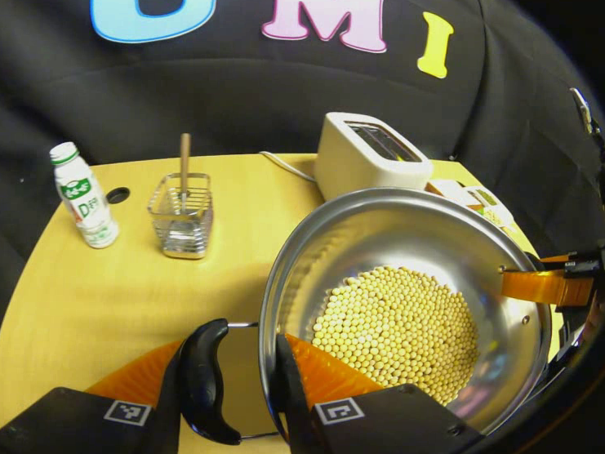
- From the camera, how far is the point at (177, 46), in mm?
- ~306 mm
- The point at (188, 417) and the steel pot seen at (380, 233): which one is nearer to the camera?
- the point at (188, 417)
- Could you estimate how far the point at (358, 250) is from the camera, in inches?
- ~9 in
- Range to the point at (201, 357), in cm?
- ~11 cm
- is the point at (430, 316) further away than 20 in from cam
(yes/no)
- no
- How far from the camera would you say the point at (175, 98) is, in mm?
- ~387 mm
